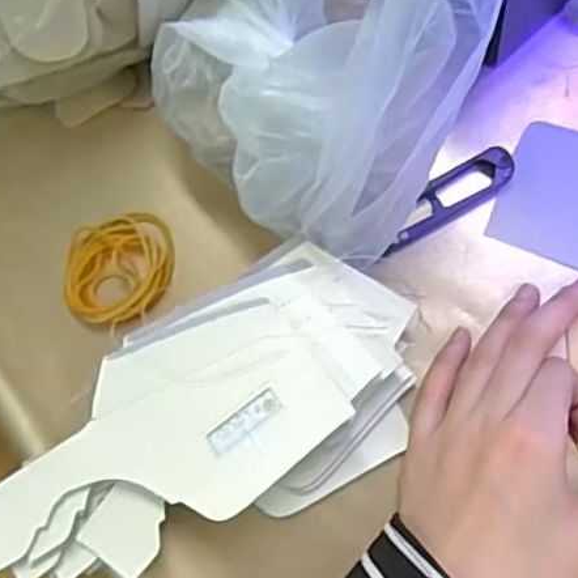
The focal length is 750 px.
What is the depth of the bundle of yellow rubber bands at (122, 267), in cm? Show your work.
Edge pixels: (119, 215), (119, 326)
Actual span ≈ 5.3 cm
Apparent span = 326 − 215 = 111 px
Depth = focal length × actual span / apparent span = 750 × 5.3 / 111 = 35.8 cm
